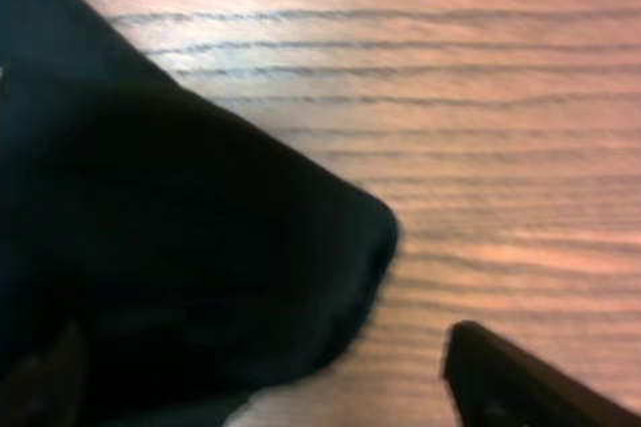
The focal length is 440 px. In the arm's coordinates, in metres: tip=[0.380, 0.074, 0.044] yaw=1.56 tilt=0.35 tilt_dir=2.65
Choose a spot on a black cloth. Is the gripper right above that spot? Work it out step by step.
Black cloth: pixel (171, 232)
Going straight down, the gripper lands at: (241, 276)
Error right in the image ≈ -0.021 m
Error up in the image ≈ 0.014 m
Image right, in the arm's axes = (cos(yaw), sin(yaw)) = (cos(1.56), sin(1.56)) = (0.011, 1.000)
Image up, in the arm's axes = (-sin(yaw), cos(yaw)) = (-1.000, 0.011)
Move = error right × image right + error up × image up = -0.021 × (0.011, 1.000) + 0.014 × (-1.000, 0.011) = (-0.014, -0.021) m
New position = tip + move = (0.380, 0.074) + (-0.014, -0.021) = (0.366, 0.053) m
Length of the move = √((-0.014)² + (-0.021)²) = 0.025 m
Lined up (within 0.02 m)? 0.025 ≥ 0.02, so no
